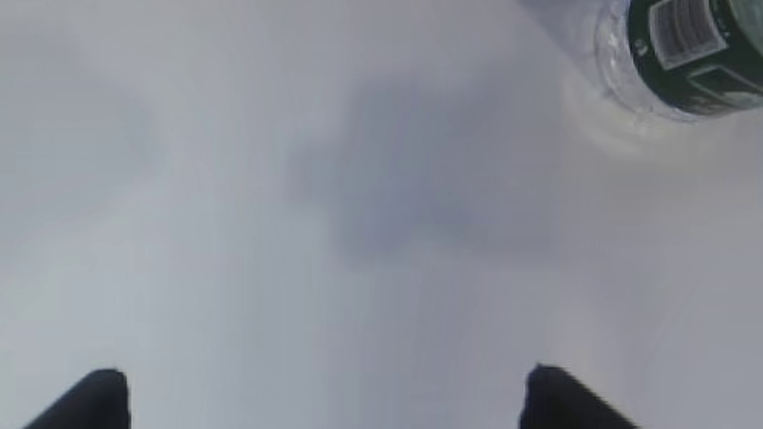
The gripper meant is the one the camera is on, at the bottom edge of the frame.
To aim the arm at the bottle, jog it 0.105 m right and 0.046 m up.
The approach-axis offset between the TCP and the bottle is 0.118 m.
